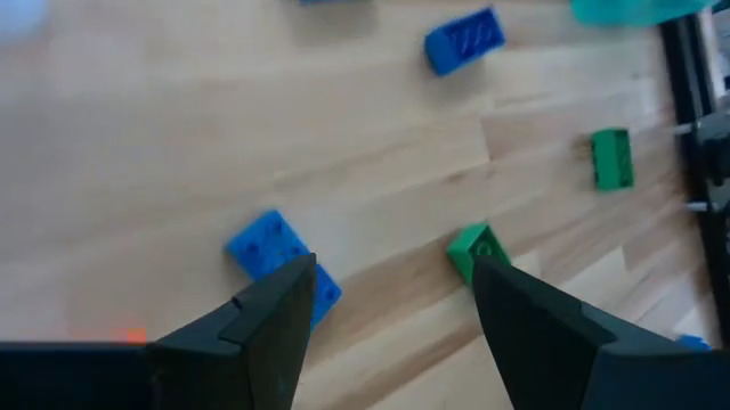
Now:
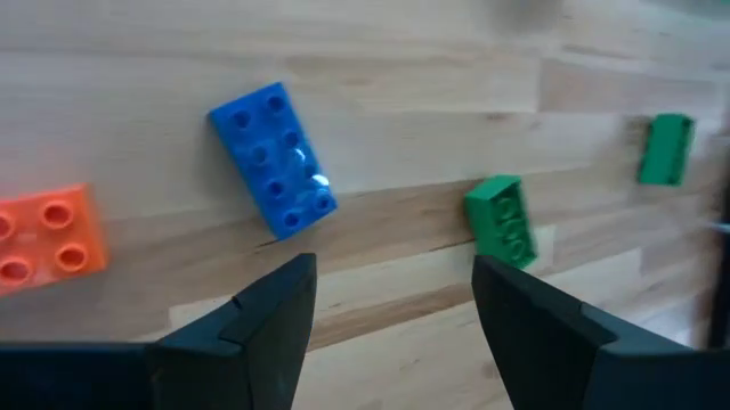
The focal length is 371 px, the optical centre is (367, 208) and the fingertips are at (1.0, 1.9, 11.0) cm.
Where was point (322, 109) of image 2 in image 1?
[311, 216]
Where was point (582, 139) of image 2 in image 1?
[535, 171]
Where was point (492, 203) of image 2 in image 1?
[471, 251]
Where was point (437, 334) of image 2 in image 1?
[453, 377]
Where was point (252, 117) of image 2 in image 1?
[261, 243]
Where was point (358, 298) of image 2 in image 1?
[379, 362]
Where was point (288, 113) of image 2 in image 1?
[287, 232]
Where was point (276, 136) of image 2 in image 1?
[281, 252]
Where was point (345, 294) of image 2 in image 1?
[367, 361]
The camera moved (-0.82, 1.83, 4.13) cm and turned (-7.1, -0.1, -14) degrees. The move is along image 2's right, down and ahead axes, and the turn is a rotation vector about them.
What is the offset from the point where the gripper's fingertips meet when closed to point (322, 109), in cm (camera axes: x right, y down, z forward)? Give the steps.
Same point in image 1: (311, 216)
Lens distortion: small
With the camera's turn undone = (311, 216) rotated by (7.1, 0.1, 14) degrees = (317, 157)
Parallax in y = 157 - 109 = 48 px
Pixels from centre = 157 - 208 = -51 px
Depth = (focal length · move down - pixels from centre · move ahead) / parallax = (371 · 1.83 - (-51) · 4.13) / 48 = (678.93 - (-210.63)) / 48 = 889.56 / 48 = 18.5 cm
Right of the camera = (x - centre x) · depth / focal length = (322 - 367) · 18.5 / 371 = -2.2 cm
Down from the camera = (y - centre y) · depth / focal length = (109 - 208) · 18.5 / 371 = -4.9 cm
From the fingertips = (right, down, depth) - fingertips = (-2.2, -4.9, 18.5) - (1.0, 1.9, 11.0) = (-3.2, -6.8, 7.5) cm
Between the fingers? no
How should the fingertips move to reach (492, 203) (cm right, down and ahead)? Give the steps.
Same point in image 1: (471, 251)
Lens distortion: small
With the camera's turn undone = (471, 251) rotated by (7.1, 0.1, 14) degrees = (463, 229)
Parallax in x = 463 - 492 = -29 px
Pixels from centre = 463 - 367 = 96 px
Depth = (focal length · move right - pixels from centre · move ahead) / parallax = (371 · (-0.82) - 96 · 4.13) / (-29) = (-304.22 - 396.48) / (-29) = -700.7 / (-29) = 24.2 cm
Right of the camera = (x - centre x) · depth / focal length = (492 - 367) · 24.2 / 371 = 8.2 cm
Down from the camera = (y - centre y) · depth / focal length = (203 - 208) · 24.2 / 371 = -0.3 cm
From the fingertips = (right, down, depth) - fingertips = (8.2, -0.3, 24.2) - (1.0, 1.9, 11.0) = (7.2, -2.2, 13.2) cm
Between the fingers? no
